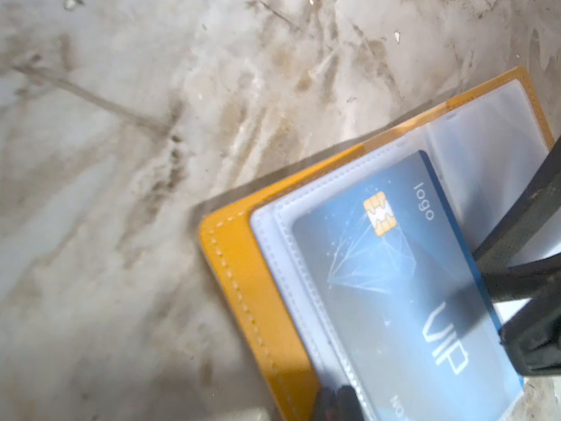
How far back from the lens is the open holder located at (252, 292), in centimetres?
9.2
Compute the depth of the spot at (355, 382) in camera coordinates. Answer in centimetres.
9.5
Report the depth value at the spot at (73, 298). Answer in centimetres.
8.6
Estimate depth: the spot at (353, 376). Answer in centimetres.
9.5
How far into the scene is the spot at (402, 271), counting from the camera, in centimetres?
10.3
